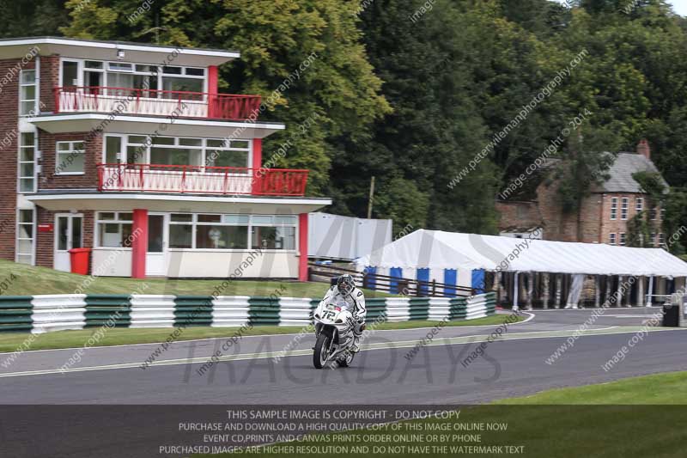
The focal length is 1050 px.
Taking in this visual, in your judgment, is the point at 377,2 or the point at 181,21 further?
the point at 377,2

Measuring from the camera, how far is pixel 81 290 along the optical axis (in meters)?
30.6

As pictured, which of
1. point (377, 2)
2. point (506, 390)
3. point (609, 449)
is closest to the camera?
point (609, 449)

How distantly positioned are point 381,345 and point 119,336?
5921mm

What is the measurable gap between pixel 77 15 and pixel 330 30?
37.5ft

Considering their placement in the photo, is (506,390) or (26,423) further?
(506,390)

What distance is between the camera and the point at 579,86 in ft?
260

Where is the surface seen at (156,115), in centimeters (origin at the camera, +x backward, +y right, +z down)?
(-3919, -698, -423)

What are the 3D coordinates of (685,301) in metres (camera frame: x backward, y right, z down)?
(-38.69, 12.62, 2.66)

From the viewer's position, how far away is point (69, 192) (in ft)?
127

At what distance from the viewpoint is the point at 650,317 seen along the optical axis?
45031mm

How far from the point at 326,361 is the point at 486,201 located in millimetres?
48939

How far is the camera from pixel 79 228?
39.8 m

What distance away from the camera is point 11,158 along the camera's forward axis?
40562 mm

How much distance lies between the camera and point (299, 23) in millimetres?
45844

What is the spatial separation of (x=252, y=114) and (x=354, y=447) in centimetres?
3389

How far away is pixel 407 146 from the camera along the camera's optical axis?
60438 millimetres

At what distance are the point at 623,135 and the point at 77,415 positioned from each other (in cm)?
7285

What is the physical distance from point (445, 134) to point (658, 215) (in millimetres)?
22538

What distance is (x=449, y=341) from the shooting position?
25625 millimetres

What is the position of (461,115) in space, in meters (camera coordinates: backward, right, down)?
(-64.88, 7.30, -7.01)

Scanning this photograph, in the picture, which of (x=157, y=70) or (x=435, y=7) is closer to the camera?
(x=157, y=70)

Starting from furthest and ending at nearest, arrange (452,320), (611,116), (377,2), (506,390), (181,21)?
(611,116) > (377,2) > (181,21) > (452,320) > (506,390)
